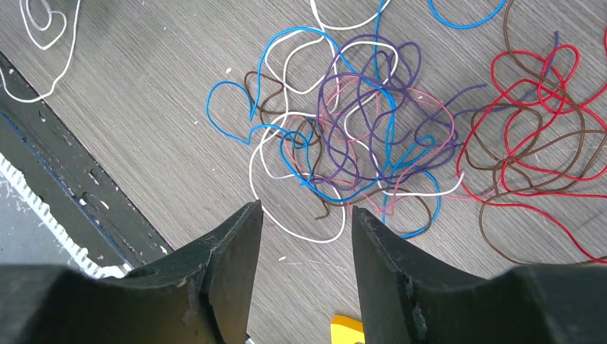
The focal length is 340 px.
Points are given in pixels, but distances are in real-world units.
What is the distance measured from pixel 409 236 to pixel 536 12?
0.190 metres

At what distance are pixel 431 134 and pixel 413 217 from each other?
0.233 ft

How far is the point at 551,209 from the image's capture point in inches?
9.78

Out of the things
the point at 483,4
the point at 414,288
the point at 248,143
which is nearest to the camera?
the point at 414,288

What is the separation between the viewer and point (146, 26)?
33.8cm

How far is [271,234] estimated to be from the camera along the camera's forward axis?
33.2 centimetres

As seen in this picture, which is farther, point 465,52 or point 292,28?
point 292,28

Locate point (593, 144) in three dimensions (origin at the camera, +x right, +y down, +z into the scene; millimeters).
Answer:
(206, -20, 233)

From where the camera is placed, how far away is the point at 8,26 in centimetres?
40.0

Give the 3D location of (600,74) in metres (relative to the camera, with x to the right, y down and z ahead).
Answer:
(0.204, -0.067, 0.225)

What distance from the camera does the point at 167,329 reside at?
0.185 ft

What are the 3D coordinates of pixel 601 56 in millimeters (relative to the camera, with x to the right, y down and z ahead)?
(203, -79, 223)

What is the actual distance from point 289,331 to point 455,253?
0.184 meters

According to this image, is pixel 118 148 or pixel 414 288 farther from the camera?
pixel 118 148

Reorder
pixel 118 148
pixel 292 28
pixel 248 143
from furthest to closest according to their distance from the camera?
pixel 118 148 → pixel 248 143 → pixel 292 28

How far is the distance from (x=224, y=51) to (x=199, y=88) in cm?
4.4

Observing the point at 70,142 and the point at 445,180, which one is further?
the point at 70,142

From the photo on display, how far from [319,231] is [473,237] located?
13.1cm

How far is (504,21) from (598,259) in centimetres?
18.9

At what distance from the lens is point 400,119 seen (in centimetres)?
27.4

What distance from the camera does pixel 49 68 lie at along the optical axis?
1.280ft

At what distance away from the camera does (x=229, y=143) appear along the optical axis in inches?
12.97

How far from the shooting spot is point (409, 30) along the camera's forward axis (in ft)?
0.853
